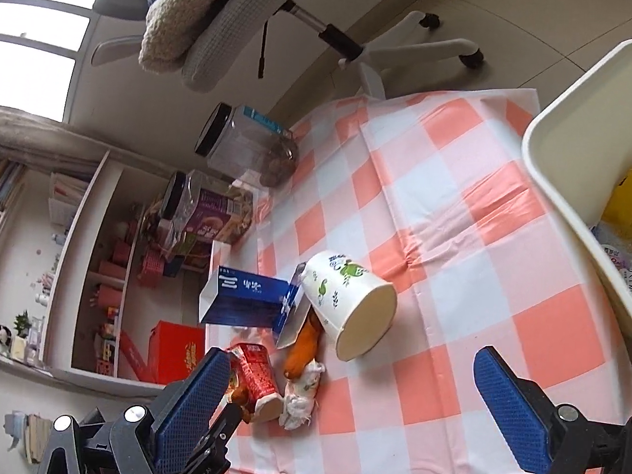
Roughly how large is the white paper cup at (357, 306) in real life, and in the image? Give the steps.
Real size ~ 9.2 cm
Edge pixels: (328, 251), (376, 343)
Size in the image = sqrt((376 - 328)**2 + (343 - 251)**2) = 104 px
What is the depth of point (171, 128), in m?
1.101
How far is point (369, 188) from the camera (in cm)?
32.4
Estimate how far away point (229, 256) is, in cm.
57.3
